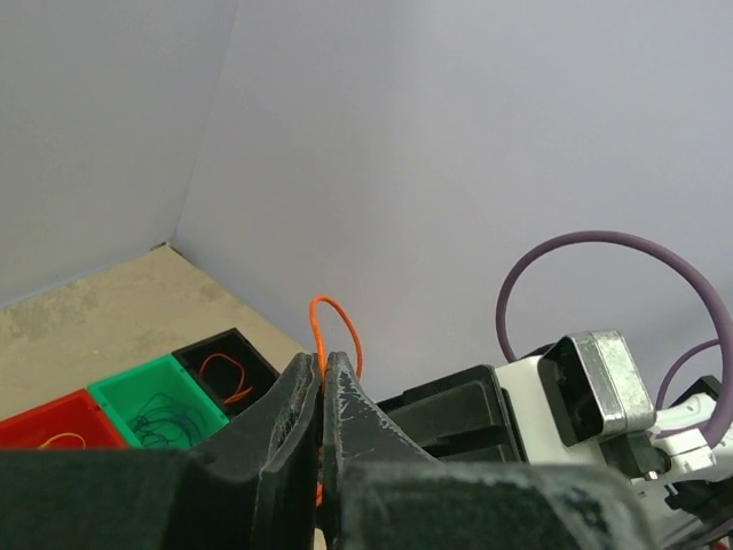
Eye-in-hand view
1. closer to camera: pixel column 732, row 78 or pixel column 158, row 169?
Pixel column 732, row 78.
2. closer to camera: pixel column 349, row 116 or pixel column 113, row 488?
Pixel column 113, row 488.
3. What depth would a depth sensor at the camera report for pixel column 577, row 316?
Around 74.1cm.
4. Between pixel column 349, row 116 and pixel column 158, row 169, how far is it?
Around 35.1cm.
